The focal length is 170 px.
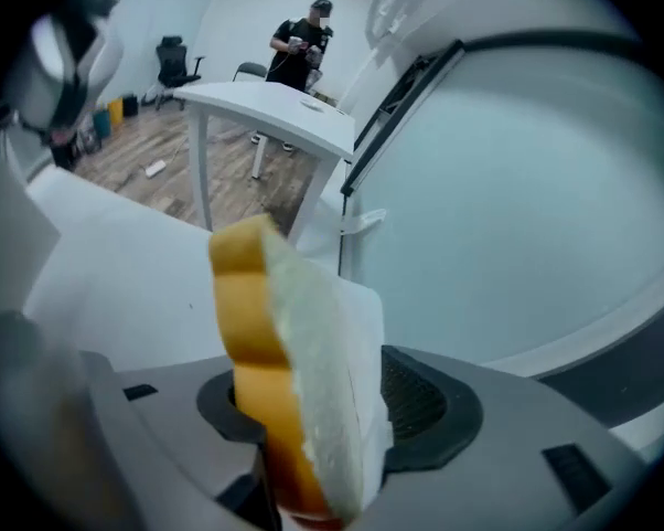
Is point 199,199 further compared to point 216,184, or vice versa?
point 216,184

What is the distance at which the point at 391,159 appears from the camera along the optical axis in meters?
1.07

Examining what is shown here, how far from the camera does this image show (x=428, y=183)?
62.9cm

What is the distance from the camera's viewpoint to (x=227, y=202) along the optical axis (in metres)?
1.06

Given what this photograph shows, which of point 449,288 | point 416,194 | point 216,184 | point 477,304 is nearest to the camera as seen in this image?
point 477,304

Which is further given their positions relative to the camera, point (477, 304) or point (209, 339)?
point (477, 304)

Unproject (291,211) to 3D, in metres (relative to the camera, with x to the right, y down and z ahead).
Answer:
(-0.326, -0.439, 1.297)

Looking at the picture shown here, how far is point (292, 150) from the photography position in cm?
176.0

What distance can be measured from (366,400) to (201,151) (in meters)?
0.79

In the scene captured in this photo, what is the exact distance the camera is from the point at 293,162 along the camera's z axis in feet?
5.42

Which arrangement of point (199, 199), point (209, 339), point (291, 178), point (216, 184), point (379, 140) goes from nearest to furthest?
point (209, 339)
point (199, 199)
point (216, 184)
point (379, 140)
point (291, 178)

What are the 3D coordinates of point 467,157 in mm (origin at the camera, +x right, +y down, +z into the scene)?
(498, -403, 452)

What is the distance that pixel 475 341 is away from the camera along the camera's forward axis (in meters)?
0.29

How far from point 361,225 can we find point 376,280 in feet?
1.20

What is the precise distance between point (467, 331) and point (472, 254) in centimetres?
20.5

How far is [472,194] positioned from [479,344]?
439 millimetres

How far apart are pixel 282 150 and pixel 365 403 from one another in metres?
2.21

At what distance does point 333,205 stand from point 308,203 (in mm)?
930

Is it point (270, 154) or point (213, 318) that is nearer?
point (213, 318)

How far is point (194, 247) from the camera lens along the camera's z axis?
13.5cm

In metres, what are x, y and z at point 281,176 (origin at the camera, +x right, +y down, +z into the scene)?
(-0.480, -0.857, 1.456)

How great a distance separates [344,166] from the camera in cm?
204.0

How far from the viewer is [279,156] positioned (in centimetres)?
159.1
